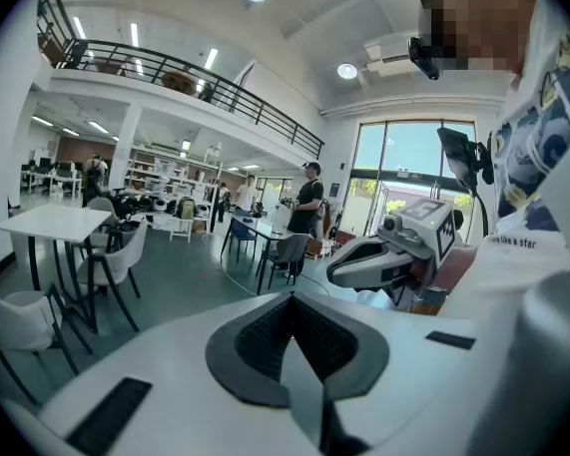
Which is more close to camera, point [414, 160] or point [333, 135]?
[A] point [333, 135]
[B] point [414, 160]
B
Looking at this photo, what's the depth of point [216, 100]?
[A] 5.8m
[B] 0.6m
[C] 2.7m
[D] 1.2m
C
Can you measure point [414, 160] to point [307, 286]?
[A] 2.3m
[B] 4.3m
[C] 1.3m
[D] 0.7m
B
Point [348, 180] or point [307, 286], which one's closer?
[A] point [307, 286]
[B] point [348, 180]
A
Point [265, 81] is how far from the camera?
[A] 8.6m
[B] 5.3m
[C] 3.2m
C
does the camera sit more than 3m from point [264, 281]
[A] Yes
[B] No
B
distance point [348, 180] and point [333, 135]
[A] 3.9m
[B] 1.9m
B
